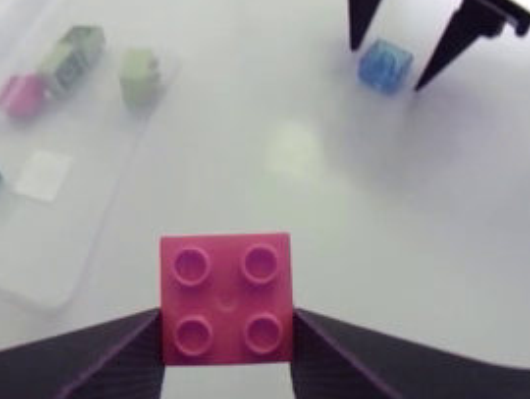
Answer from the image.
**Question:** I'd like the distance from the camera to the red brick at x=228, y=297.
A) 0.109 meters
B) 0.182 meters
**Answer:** A

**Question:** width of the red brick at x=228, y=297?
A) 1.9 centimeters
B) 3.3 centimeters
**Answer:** B

